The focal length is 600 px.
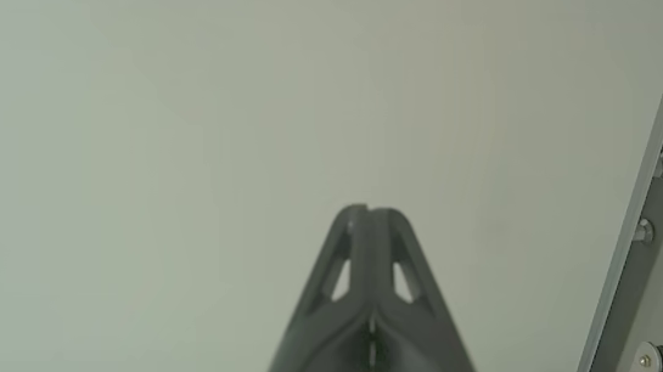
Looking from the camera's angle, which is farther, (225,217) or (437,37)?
(225,217)

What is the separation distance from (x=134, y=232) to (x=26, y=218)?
4.79 inches

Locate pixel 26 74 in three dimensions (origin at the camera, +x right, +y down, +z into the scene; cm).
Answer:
(-31.3, -11.4, 61.8)

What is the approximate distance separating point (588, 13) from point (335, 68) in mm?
276

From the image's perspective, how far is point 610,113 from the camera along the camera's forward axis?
684mm

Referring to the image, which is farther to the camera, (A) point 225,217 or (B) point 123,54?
(A) point 225,217

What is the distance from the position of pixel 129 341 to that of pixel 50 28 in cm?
42.2

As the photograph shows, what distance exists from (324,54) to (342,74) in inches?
1.20

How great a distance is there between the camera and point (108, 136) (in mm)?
661

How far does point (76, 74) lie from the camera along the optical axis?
0.624 metres

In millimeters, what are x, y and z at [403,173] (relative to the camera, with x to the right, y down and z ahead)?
(87, -15, 714)

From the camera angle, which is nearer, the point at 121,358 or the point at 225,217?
the point at 225,217

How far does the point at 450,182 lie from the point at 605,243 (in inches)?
9.43

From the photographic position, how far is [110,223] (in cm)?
71.5

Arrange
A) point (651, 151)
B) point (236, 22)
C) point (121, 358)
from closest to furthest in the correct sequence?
point (236, 22) < point (651, 151) < point (121, 358)

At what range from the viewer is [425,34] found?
0.629 meters

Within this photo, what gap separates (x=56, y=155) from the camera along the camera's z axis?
2.183 feet

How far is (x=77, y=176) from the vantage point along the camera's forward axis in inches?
26.84

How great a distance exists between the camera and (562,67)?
653 mm

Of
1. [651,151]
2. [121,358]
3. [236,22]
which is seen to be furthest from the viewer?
[121,358]

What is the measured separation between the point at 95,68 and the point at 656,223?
0.748 metres

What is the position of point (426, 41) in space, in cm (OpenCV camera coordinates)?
(10.2, -15.4, 63.3)

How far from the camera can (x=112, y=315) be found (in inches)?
30.92
